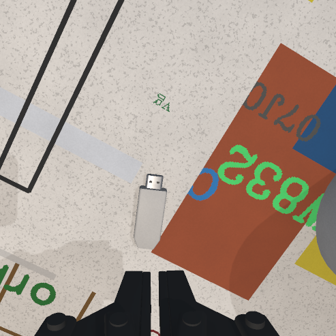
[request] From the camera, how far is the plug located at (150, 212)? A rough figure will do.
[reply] around 165 millimeters
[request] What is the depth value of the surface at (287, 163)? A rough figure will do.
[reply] around 168 millimeters
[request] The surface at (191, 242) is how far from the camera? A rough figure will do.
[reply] around 177 millimeters
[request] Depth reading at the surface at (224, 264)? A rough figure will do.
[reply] around 182 millimeters
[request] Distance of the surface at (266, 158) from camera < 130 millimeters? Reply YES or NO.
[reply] NO
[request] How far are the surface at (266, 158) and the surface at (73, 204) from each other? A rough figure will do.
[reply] around 100 millimeters
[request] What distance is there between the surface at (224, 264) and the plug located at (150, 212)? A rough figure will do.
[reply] around 52 millimeters
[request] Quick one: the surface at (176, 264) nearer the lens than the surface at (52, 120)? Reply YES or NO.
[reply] NO
